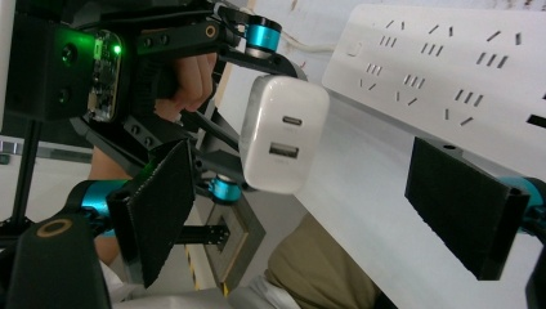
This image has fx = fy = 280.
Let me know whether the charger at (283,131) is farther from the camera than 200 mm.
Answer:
No
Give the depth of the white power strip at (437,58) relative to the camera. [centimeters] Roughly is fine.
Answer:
20 cm
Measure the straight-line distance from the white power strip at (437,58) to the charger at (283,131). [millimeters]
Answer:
158 mm
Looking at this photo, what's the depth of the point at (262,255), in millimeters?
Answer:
1421 mm
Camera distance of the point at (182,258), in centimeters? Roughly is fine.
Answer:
215 cm
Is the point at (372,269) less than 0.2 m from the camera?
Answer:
No
